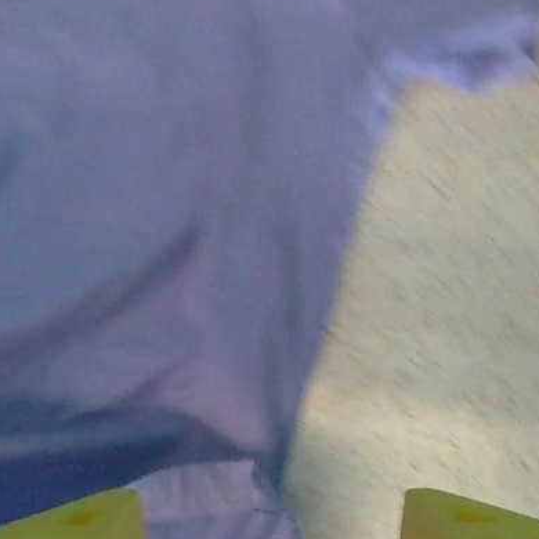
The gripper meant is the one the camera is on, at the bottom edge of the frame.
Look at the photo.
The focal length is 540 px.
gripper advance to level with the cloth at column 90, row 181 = 26.6 cm
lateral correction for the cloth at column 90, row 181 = left
